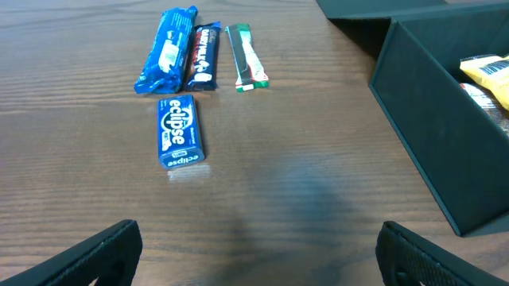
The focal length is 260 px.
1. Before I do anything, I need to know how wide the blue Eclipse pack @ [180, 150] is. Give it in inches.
1.5
